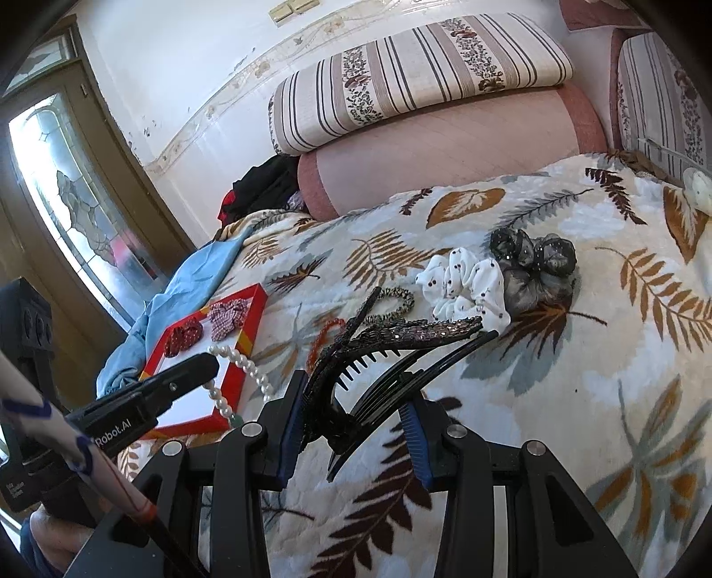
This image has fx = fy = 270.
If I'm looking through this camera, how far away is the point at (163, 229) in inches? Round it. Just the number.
43
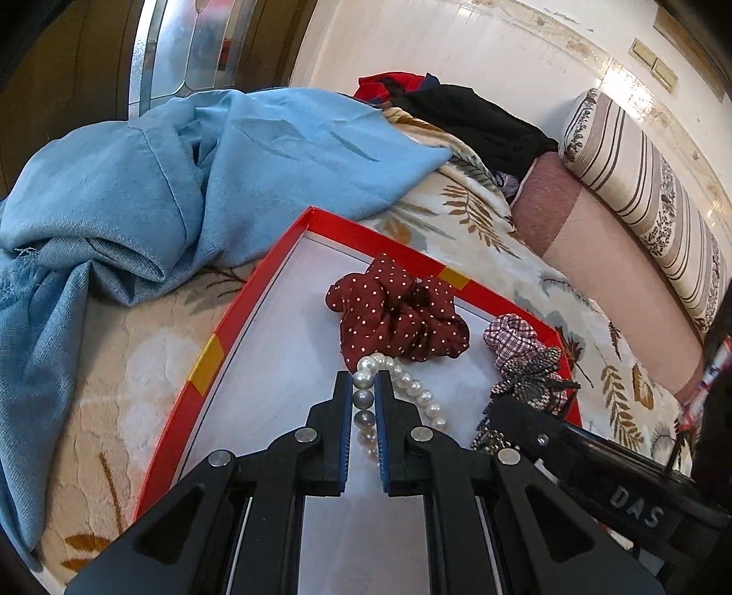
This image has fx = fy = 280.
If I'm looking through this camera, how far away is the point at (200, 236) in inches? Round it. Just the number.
6
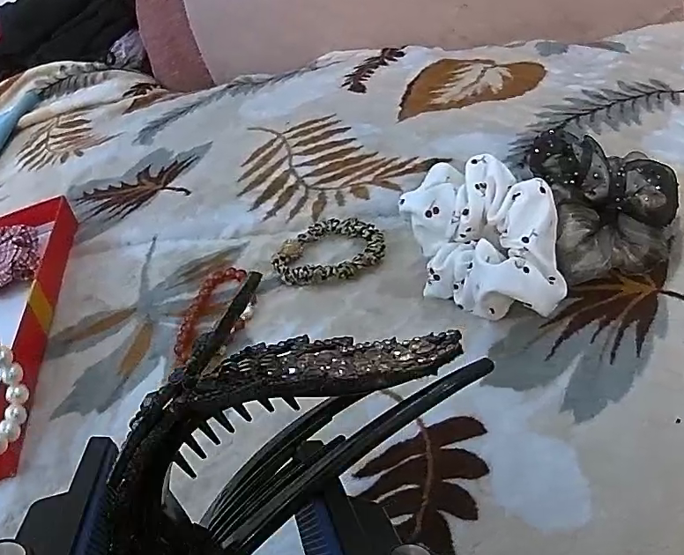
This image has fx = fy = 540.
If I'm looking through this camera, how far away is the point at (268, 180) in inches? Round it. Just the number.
16
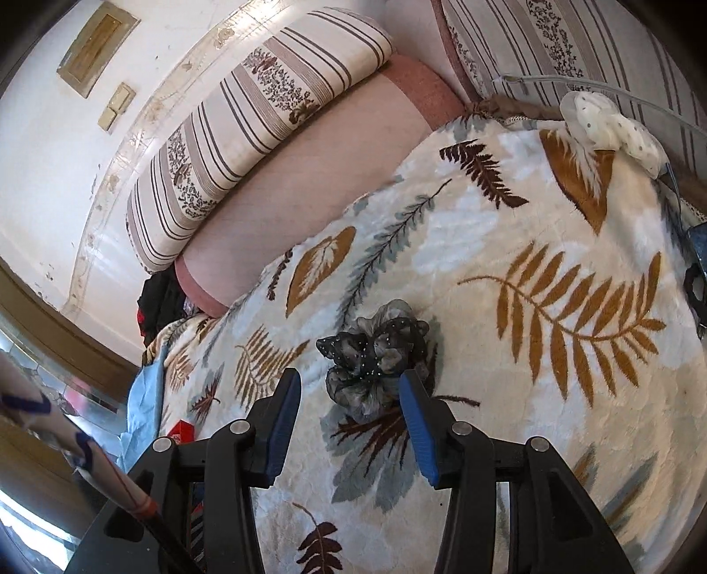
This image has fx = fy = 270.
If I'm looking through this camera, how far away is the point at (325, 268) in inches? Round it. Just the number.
16
